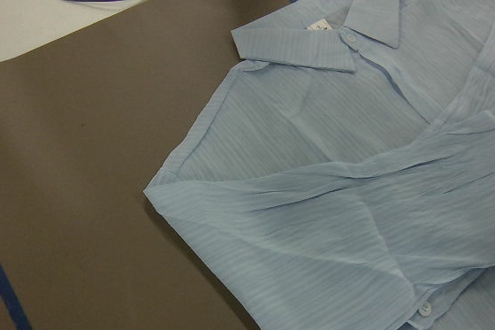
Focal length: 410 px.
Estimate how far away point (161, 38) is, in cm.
44.2
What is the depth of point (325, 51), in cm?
44.5
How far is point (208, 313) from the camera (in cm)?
32.2
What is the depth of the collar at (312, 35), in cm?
45.7
